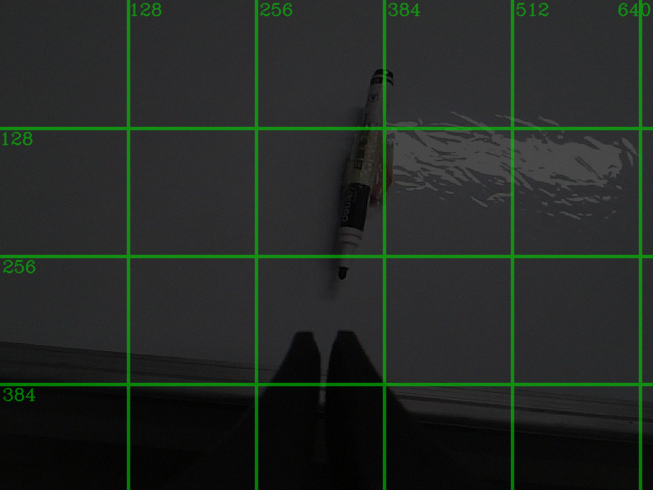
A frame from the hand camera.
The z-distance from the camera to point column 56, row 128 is 32 centimeters.
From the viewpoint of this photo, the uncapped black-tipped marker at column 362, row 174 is 30 centimeters away.
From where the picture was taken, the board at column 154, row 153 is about 32 centimeters away.
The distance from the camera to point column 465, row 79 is 36 centimeters.
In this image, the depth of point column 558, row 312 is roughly 30 centimeters.
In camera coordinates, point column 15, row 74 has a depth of 34 centimeters.
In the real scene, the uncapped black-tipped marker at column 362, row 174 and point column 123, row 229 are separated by 15 centimeters, point to point.
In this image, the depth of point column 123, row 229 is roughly 31 centimeters.
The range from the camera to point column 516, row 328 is 30 centimeters.
